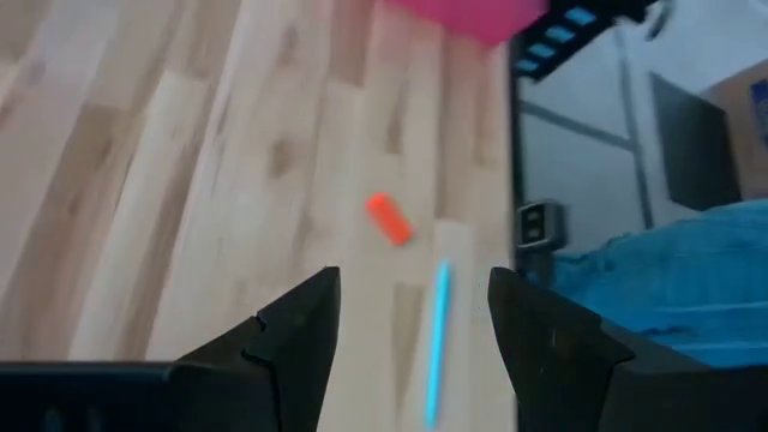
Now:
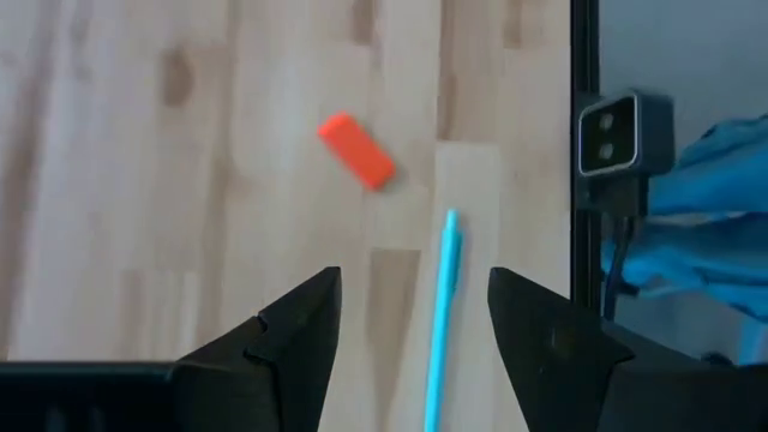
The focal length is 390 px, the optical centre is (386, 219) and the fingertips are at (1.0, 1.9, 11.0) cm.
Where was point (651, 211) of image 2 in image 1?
[557, 277]
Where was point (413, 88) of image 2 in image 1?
[422, 183]
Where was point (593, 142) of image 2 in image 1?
[525, 227]
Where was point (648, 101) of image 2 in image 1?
[553, 206]
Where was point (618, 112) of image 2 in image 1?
[539, 211]
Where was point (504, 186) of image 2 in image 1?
[474, 251]
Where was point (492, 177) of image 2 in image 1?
[467, 244]
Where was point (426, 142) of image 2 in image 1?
[428, 218]
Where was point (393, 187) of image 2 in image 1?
[409, 245]
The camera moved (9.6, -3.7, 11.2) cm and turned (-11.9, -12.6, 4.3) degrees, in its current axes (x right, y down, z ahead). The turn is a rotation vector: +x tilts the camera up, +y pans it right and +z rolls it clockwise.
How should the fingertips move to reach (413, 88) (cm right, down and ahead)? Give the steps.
Match in image 1: (422, 183)
Lens distortion: small
With the camera's turn undone = (422, 183) rotated by (11.9, 12.6, -4.3) degrees = (509, 88)
Parallax in x = 509 - 413 = 96 px
Pixels from centre = 509 - 386 = 123 px
Depth = (focal length × move right - pixels from centre × move ahead) / parallax = (390 × 9.6 - 123 × 11.2) / 96 = (3744 - 1377.6) / 96 = 2366.4 / 96 = 24.7 cm
Right of the camera = (x - centre x) × depth / focal length = (413 - 386) × 24.7 / 390 = 1.7 cm
Down from the camera = (y - centre y) × depth / focal length = (88 - 219) × 24.7 / 390 = -8.3 cm
From the fingertips = (right, down, depth) - fingertips = (1.7, -8.3, 24.7) - (1.0, 1.9, 11.0) = (0.7, -10.2, 13.7) cm
Between the fingers? no
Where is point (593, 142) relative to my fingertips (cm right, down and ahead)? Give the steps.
Match in image 1: (525, 227)
Lens distortion: small
With the camera's turn undone = (525, 227) rotated by (11.9, 12.6, -4.3) degrees = (633, 125)
Parallax in x = 633 - 593 = 40 px
Pixels from centre = 633 - 386 = 247 px
Depth = (focal length × move right - pixels from centre × move ahead) / parallax = (390 × 9.6 - 247 × 11.2) / 40 = (3744 - 2766.4) / 40 = 977.6 / 40 = 24.4 cm
Right of the camera ≈ 13.1 cm
Down from the camera ≈ -4.9 cm
From the fingertips = (right, down, depth) - fingertips = (13.1, -4.9, 24.4) - (1.0, 1.9, 11.0) = (12.1, -6.8, 13.4) cm
Between the fingers? no
